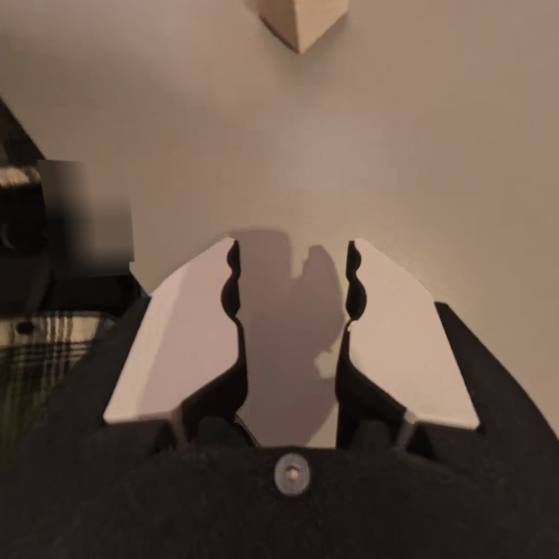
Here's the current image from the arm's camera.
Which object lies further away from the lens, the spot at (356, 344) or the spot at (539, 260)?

The spot at (539, 260), I'd say.

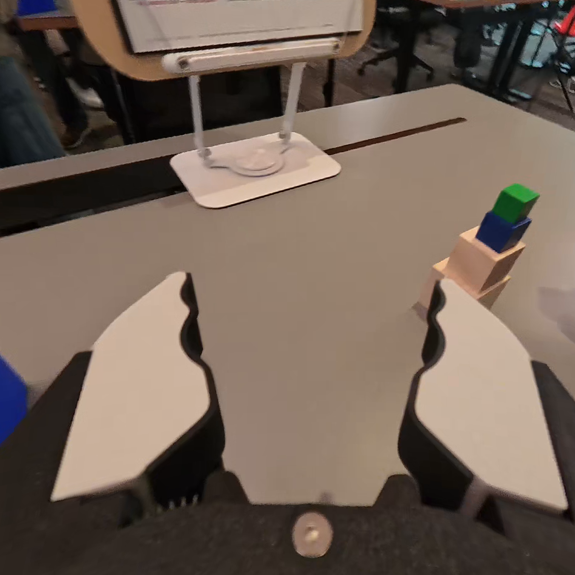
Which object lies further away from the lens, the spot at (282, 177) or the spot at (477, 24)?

The spot at (477, 24), I'd say.

